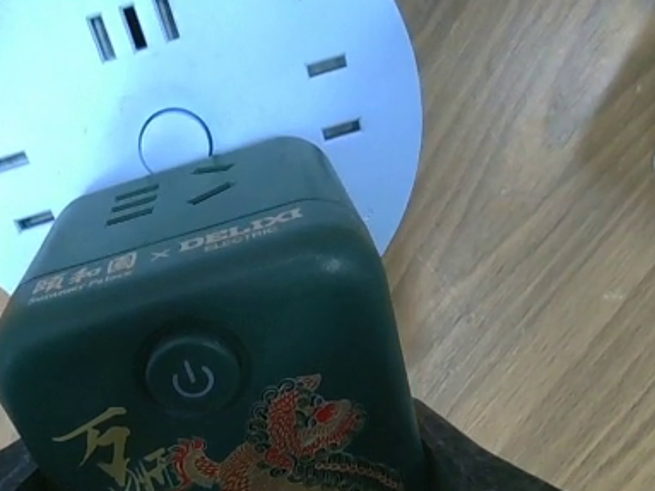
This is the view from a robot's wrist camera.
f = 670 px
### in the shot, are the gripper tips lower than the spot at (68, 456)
No.

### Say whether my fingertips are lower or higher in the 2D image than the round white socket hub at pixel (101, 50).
In the 2D image, the fingertips appear lower than the round white socket hub at pixel (101, 50).

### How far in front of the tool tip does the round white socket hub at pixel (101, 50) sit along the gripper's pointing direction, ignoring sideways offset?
0.033m along the approach axis.

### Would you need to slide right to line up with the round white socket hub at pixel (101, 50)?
No.

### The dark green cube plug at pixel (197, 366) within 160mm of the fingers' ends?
Yes.

